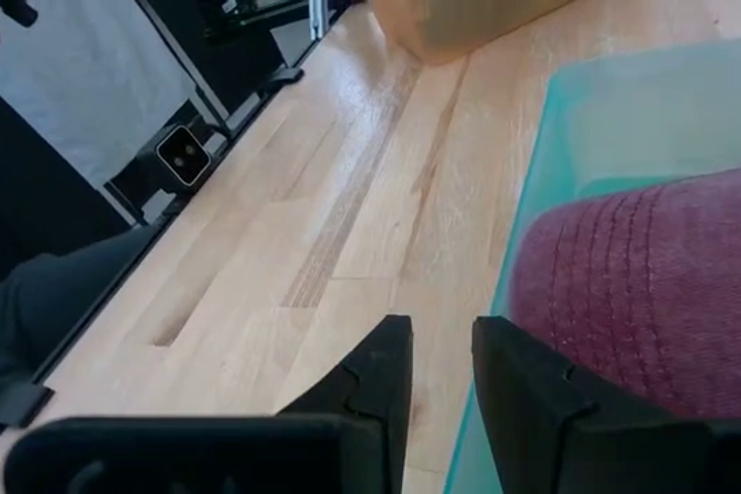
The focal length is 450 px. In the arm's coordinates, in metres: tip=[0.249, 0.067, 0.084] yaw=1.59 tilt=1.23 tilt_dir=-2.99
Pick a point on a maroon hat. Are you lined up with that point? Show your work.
Maroon hat: pixel (673, 287)
Where the gripper would land if it went straight down: (505, 463)
Error right in the picture: about 0.058 m
Error up in the picture: about 0.012 m
Picture right, in the arm's axes = (cos(yaw), sin(yaw)) = (cos(1.59), sin(1.59)) = (-0.019, 1.000)
Picture up, in the arm's axes = (-sin(yaw), cos(yaw)) = (-1.000, -0.019)
Move = error right * picture right + error up * picture up = 0.058 * (-0.019, 1.000) + 0.012 * (-1.000, -0.019) = (-0.013, 0.058) m
Target = tip + move = (0.249, 0.067) + (-0.013, 0.058) = (0.236, 0.125) m
Distance to move = sqrt((-0.013)^2 + 0.058^2) = 0.059 m
Lined up (within 0.02 m)? 0.059 >= 0.02, so no
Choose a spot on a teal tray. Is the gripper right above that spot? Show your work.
Teal tray: pixel (673, 114)
Where the gripper would land if it went straight down: (505, 463)
Error right in the picture: about 0.112 m
Error up in the picture: about 0.134 m
Picture right, in the arm's axes = (cos(yaw), sin(yaw)) = (cos(1.59), sin(1.59)) = (-0.019, 1.000)
Picture up, in the arm's axes = (-sin(yaw), cos(yaw)) = (-1.000, -0.019)
Move = error right * picture right + error up * picture up = 0.112 * (-0.019, 1.000) + 0.134 * (-1.000, -0.019) = (-0.136, 0.109) m
Target = tip + move = (0.249, 0.067) + (-0.136, 0.109) = (0.113, 0.176) m
Distance to move = sqrt((-0.136)^2 + 0.109^2) = 0.174 m
Lined up (within 0.02 m)? 0.174 >= 0.02, so no
